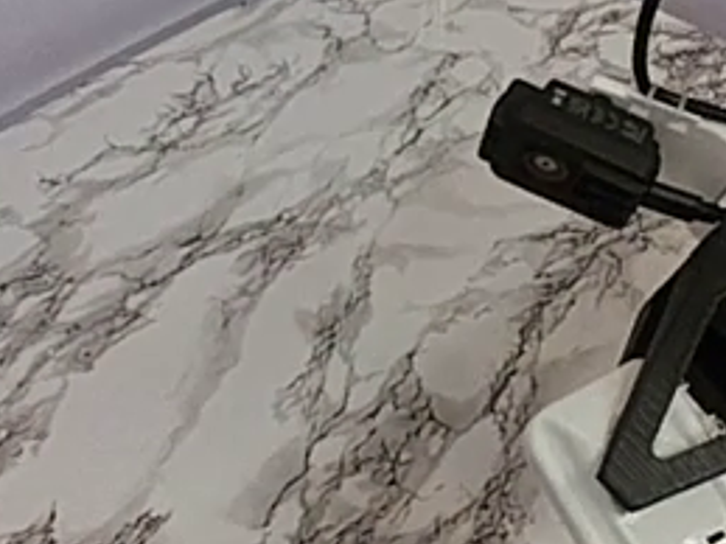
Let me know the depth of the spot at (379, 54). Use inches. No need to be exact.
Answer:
27 inches
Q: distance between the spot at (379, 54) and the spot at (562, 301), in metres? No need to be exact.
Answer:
0.27 metres
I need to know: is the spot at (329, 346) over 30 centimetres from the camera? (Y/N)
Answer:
Y
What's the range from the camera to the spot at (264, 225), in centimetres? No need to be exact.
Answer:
56 centimetres
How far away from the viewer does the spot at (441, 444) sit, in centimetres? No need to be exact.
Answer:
45 centimetres
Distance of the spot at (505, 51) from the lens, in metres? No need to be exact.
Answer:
0.69 metres
